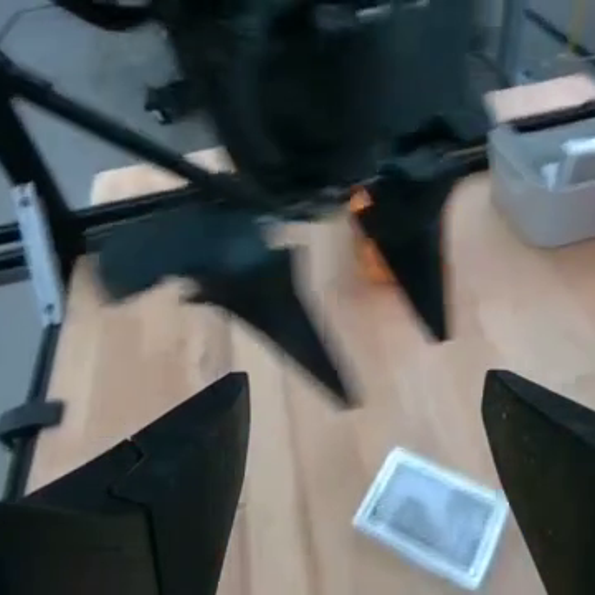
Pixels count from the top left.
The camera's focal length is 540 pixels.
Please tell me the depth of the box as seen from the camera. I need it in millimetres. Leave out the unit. 372
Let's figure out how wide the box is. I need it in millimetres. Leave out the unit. 91
